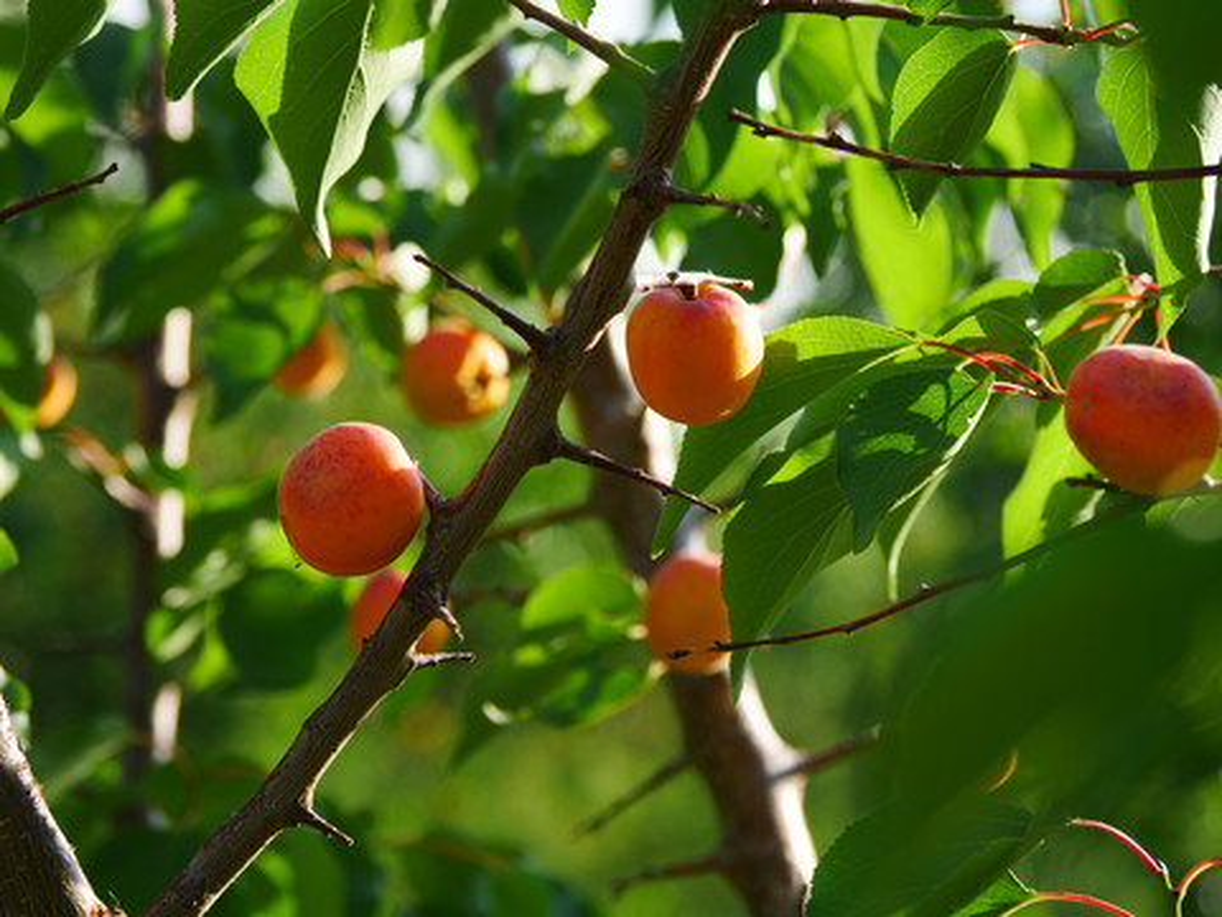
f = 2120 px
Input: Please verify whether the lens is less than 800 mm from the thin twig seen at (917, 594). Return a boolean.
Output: true
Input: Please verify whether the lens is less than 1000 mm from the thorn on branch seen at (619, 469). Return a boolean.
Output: true
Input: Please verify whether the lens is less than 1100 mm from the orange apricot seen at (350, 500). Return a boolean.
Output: true
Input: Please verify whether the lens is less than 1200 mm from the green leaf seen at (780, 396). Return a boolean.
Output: true
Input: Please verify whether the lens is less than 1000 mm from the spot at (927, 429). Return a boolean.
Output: true
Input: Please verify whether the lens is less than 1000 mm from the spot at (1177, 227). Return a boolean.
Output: true
